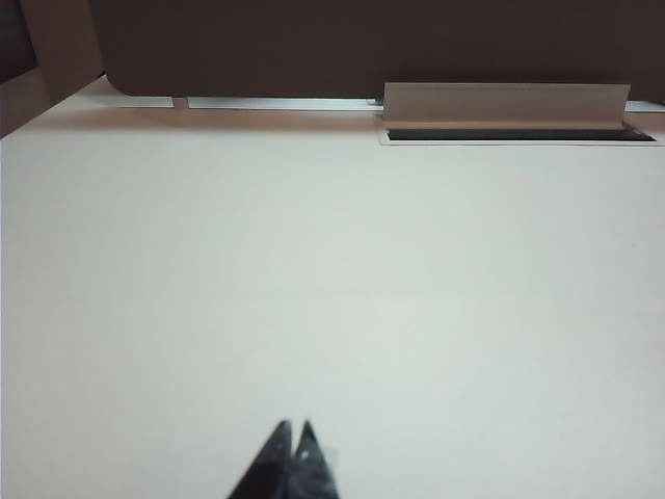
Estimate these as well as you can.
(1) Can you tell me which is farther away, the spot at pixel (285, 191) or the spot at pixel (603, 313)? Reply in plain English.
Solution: It would be the spot at pixel (285, 191).
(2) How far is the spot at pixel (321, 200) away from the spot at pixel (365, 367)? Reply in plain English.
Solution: About 9.3 inches.
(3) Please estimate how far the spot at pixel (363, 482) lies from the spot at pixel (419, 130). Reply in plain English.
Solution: Straight line: 22.2 inches.
